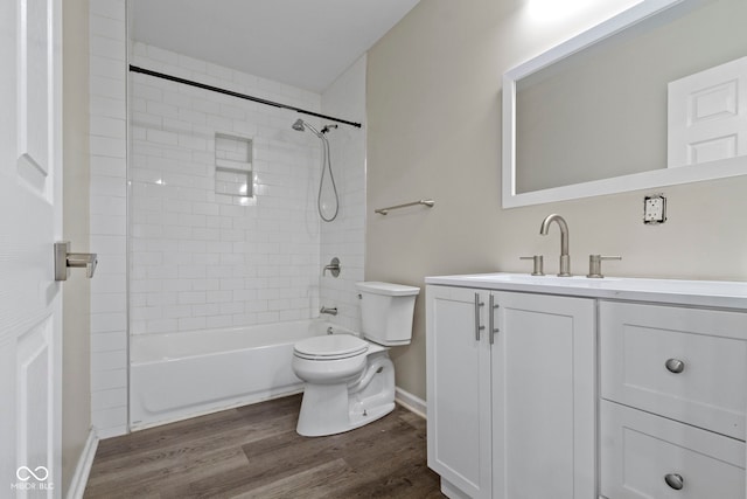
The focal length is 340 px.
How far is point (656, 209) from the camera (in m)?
1.199
